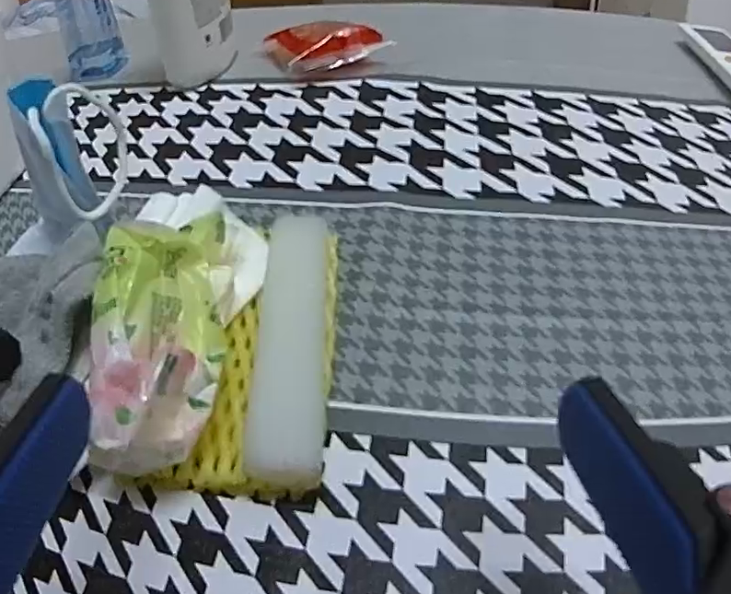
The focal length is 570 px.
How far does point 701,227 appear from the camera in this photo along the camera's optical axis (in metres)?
0.232

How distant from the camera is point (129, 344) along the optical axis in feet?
0.468

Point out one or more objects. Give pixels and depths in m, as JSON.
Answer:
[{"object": "white foam block", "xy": [291, 355], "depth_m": 0.172}]

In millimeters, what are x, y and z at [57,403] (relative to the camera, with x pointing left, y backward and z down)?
(57, -94, 22)

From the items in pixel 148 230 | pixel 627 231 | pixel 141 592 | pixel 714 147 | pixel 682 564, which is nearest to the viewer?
pixel 682 564

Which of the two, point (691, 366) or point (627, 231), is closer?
point (691, 366)

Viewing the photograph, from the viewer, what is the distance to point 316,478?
15.4 centimetres

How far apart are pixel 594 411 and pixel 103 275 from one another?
0.136 meters

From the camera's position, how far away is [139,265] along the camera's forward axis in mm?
155

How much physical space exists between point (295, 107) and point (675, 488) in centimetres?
30.4

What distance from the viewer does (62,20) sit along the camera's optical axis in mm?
353

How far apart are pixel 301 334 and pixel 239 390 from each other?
27 millimetres

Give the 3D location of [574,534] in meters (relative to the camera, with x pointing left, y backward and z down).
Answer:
(-0.062, -0.148, 0.071)

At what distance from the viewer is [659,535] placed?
0.073 m

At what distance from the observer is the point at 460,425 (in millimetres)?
178

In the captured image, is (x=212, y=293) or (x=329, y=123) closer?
(x=212, y=293)

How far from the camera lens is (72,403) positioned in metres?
0.100

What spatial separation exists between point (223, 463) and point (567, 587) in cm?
10.6
